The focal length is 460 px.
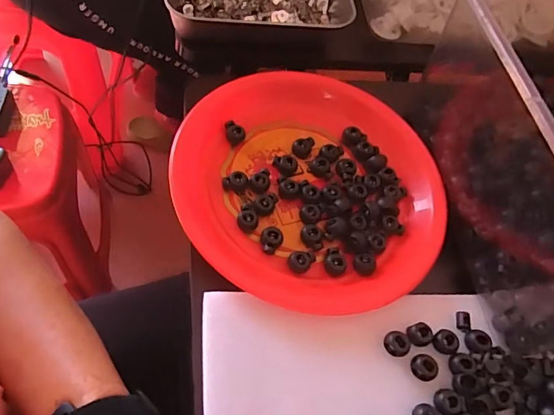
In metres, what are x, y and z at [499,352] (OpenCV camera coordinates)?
(0.161, 0.107, 0.375)

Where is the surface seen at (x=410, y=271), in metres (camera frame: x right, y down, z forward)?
(0.102, 0.050, 0.384)

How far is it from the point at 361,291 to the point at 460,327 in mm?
77

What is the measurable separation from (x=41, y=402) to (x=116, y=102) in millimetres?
1067

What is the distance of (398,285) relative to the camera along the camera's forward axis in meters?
0.374

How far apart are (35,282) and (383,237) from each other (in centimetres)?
27.7

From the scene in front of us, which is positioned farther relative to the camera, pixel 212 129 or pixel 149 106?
pixel 149 106

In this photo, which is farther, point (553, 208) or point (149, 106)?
point (149, 106)

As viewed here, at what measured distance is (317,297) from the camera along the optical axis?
0.361 m

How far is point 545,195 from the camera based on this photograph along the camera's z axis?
0.417 m

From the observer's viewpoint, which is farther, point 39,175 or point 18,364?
point 39,175

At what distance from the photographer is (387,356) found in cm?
35.3

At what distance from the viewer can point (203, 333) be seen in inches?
13.25

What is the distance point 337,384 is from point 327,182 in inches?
6.68

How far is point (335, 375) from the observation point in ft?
1.096

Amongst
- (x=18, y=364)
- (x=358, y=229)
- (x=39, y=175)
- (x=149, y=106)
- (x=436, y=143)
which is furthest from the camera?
(x=149, y=106)

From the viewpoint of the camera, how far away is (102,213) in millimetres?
1185

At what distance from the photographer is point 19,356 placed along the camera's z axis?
0.275 metres

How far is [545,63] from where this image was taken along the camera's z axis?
1.862 ft

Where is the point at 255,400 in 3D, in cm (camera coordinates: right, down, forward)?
(-1.6, 12.9, 31.8)

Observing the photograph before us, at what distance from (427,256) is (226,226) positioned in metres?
0.161

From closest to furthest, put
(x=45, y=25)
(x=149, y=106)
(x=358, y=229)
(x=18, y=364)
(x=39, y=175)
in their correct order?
(x=18, y=364) → (x=358, y=229) → (x=39, y=175) → (x=45, y=25) → (x=149, y=106)

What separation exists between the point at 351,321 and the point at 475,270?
0.117 metres
